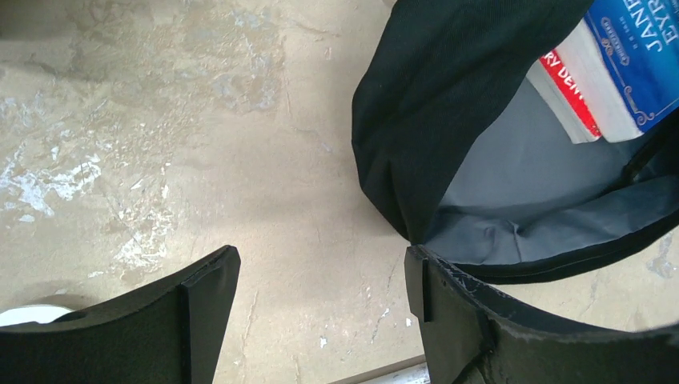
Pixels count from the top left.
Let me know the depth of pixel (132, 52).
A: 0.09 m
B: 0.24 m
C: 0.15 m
B
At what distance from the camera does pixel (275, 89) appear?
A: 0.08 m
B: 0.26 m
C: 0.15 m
B
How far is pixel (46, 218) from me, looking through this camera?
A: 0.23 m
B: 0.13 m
A
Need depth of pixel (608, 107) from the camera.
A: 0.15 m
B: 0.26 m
B
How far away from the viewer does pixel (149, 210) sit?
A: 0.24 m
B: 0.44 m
A
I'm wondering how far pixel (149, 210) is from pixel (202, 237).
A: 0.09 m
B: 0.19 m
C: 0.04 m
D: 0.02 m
C
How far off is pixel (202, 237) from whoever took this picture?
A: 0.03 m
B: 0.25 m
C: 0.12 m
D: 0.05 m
B
